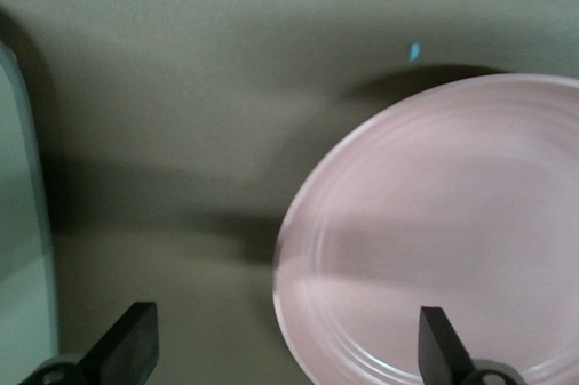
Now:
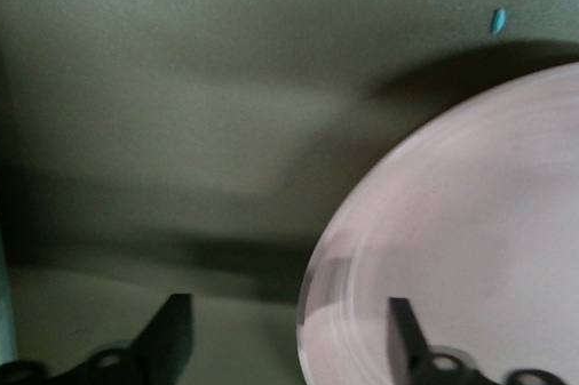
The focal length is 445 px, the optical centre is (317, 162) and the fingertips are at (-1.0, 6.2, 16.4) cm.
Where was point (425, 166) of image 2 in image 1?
[366, 157]
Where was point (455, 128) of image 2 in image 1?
[385, 128]
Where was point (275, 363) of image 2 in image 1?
[259, 316]
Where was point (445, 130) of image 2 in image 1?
[377, 130]
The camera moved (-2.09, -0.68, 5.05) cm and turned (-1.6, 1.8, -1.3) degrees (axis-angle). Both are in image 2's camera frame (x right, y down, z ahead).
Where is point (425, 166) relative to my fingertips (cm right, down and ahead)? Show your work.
Same point in image 1: (366, 157)
Lens distortion: small
Corrected for the turn = (366, 157) rotated by (1.6, -1.8, 1.3) degrees = (352, 146)
Disparity in x = 352 − 425 = -73 px
Pixels from centre = 352 − 317 = 35 px
Depth = (focal length × move right − pixels from centre × move ahead) / disparity = (445 × (-2.09) − 35 × 5.05) / (-73) = (-930.05 − 176.75) / (-73) = -1106.8 / (-73) = 15.2 cm
Right of the camera = (x − centre x) × depth / focal length = (425 − 317) × 15.2 / 445 = 3.7 cm
Down from the camera = (y − centre y) × depth / focal length = (166 − 162) × 15.2 / 445 = 0.1 cm
Offset = (right, down, depth) − fingertips = (3.7, 0.1, 15.2) − (-1.0, 6.2, 16.4) = (4.7, -6.1, -1.2) cm
If I closed now, would that point be between the fingertips? no
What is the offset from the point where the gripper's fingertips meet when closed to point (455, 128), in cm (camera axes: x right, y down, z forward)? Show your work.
Same point in image 1: (385, 128)
Lens distortion: small
Corrected for the turn = (385, 128) rotated by (1.6, -1.8, 1.3) degrees = (372, 117)
Disparity in x = 372 − 455 = -83 px
Pixels from centre = 372 − 317 = 55 px
Depth = (focal length × move right − pixels from centre × move ahead) / disparity = (445 × (-2.09) − 55 × 5.05) / (-83) = (-930.05 − 277.75) / (-83) = -1207.8 / (-83) = 14.6 cm
Right of the camera = (x − centre x) × depth / focal length = (455 − 317) × 14.6 / 445 = 4.5 cm
Down from the camera = (y − centre y) × depth / focal length = (128 − 162) × 14.6 / 445 = -1.1 cm
Offset = (right, down, depth) − fingertips = (4.5, -1.1, 14.6) − (-1.0, 6.2, 16.4) = (5.5, -7.3, -1.8) cm
If I closed now, would that point be between the fingertips? no
